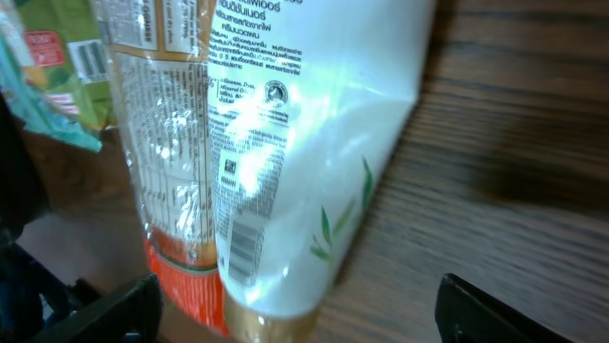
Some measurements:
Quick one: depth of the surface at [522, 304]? 4.7 in.
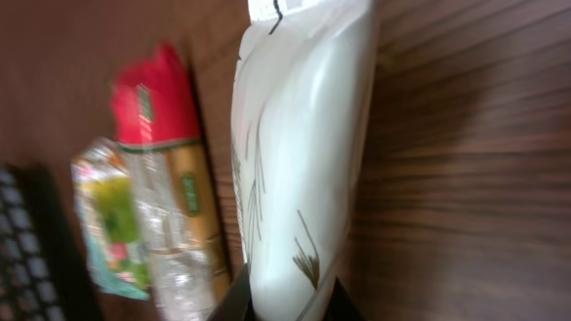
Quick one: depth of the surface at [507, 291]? 5.6 in.
